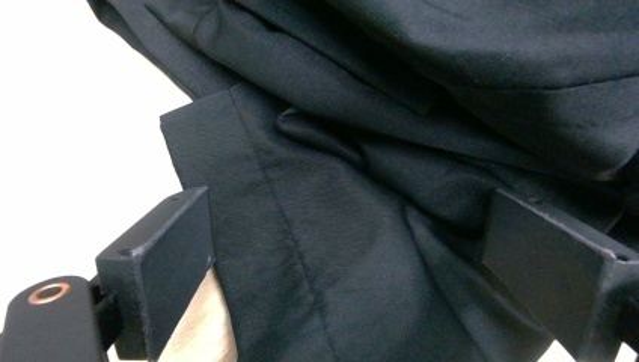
- Find the distance between pixel (70, 21) and the camera. Tell me briefly.
- Somewhere near 5.3 inches.
- Which one is closer to the lens, pixel (406, 347) or pixel (113, 184), in this image? Tell me briefly.
- Pixel (406, 347).
- Which sits in front relative to the camera, pixel (139, 52) or pixel (397, 118)? Tell me briefly.
- Should be pixel (397, 118).
- What's the distance from my viewpoint to pixel (391, 343)? Tell me briefly.
- About 3.5 inches.
- how far away is pixel (177, 171) from the camera in this shot
Tell me briefly.
- 4.0 inches from the camera.
- Let me check the distance from pixel (391, 343) to pixel (139, 52). Tell me briefly.
- They're about 5.2 inches apart.
